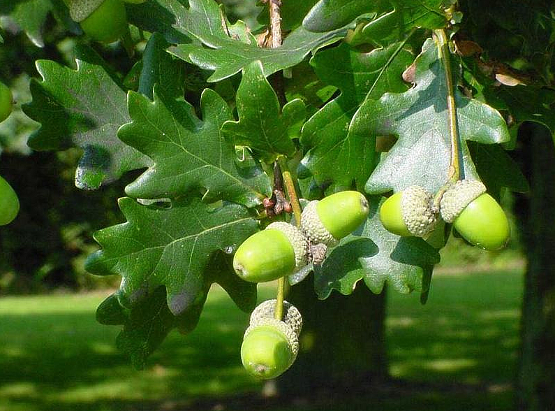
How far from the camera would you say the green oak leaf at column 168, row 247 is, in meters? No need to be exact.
0.43

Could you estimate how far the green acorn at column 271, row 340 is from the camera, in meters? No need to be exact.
0.39

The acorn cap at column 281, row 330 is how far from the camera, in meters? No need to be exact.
0.40

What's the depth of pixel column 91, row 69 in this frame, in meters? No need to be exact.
0.45

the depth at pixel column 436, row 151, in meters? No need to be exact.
0.42

